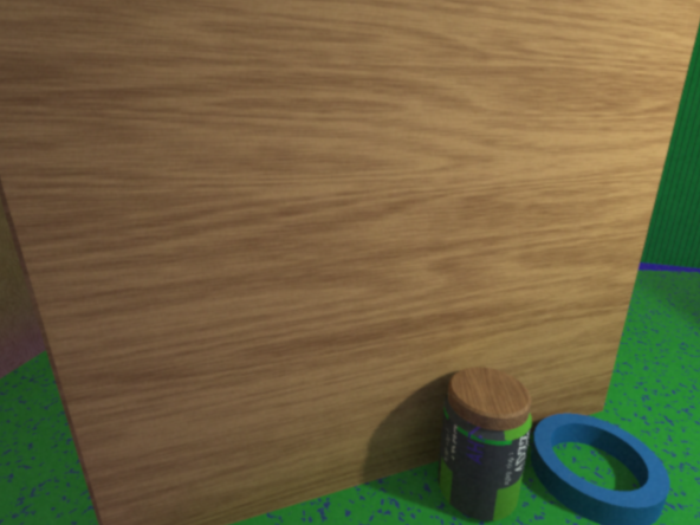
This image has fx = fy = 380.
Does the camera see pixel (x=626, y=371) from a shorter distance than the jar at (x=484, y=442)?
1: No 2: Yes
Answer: 1: No
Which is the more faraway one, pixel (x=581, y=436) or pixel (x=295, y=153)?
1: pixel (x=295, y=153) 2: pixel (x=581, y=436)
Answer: 2: pixel (x=581, y=436)
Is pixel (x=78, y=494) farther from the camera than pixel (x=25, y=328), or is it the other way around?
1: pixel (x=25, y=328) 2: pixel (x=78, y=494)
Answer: 1: pixel (x=25, y=328)
